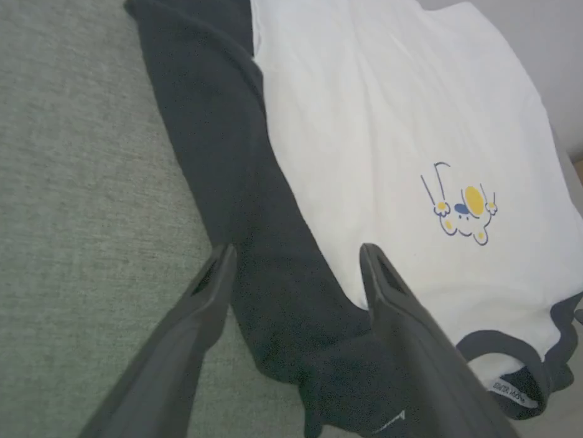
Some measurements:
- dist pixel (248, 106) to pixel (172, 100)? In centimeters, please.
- 3.3 centimeters.
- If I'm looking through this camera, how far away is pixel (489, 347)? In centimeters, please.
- 18.1 centimeters.
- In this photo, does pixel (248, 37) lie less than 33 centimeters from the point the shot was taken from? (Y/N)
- Y.
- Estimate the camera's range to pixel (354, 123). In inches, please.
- 7.1 inches.
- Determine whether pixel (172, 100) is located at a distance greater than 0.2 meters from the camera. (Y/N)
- N.
